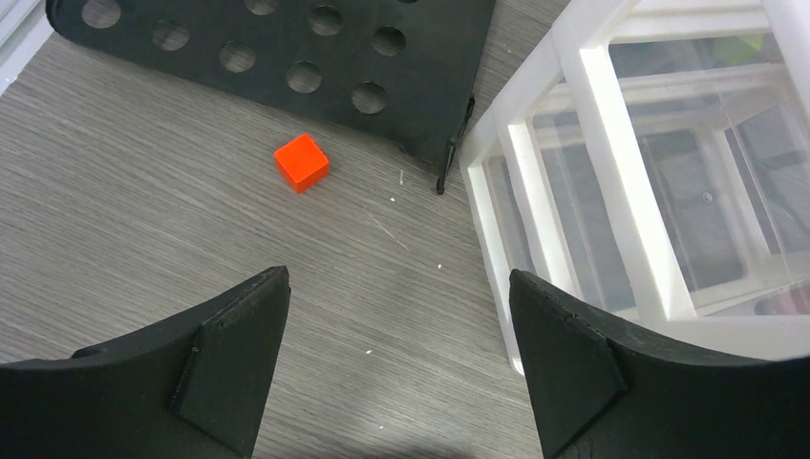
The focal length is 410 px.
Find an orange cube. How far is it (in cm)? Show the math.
Location: (302, 162)
Opposite edges: (287, 143), (316, 181)
Apparent size = √((316 − 287)² + (181 − 143)²) = 48 px
Physical size ≈ 2.9 cm
Distance = focal length × physical size / apparent size = 410 × 2.9 / 48 = 24.8 cm
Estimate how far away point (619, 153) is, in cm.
15.3
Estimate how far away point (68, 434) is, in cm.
5.6
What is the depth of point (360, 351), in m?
0.26
